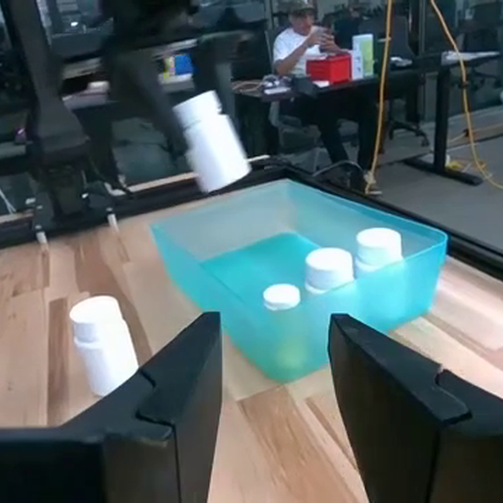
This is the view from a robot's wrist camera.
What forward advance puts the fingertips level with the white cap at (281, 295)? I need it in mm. 205
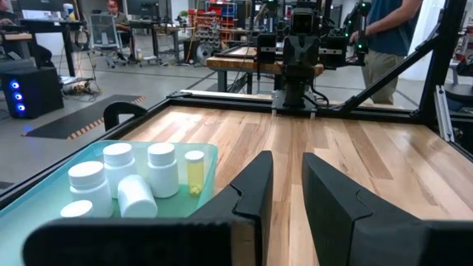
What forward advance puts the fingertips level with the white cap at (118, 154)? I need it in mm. 221
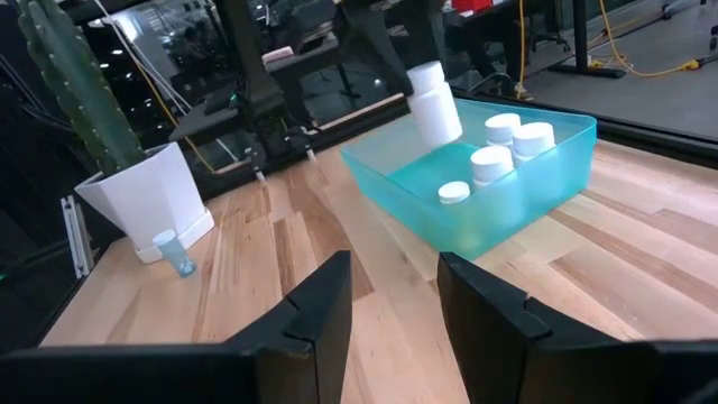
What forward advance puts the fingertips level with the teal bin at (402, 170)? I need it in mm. 433
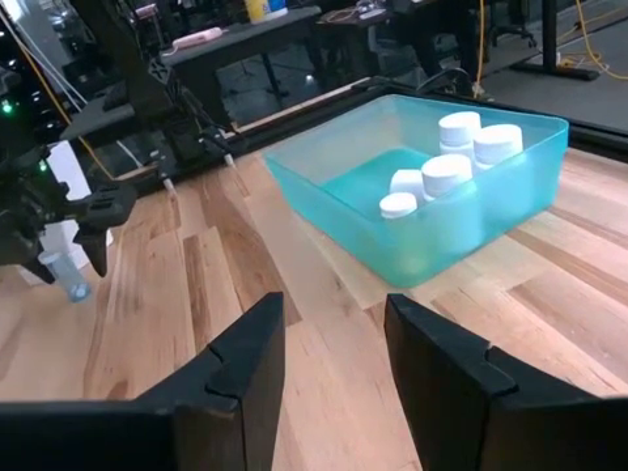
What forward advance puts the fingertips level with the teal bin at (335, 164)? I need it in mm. 442
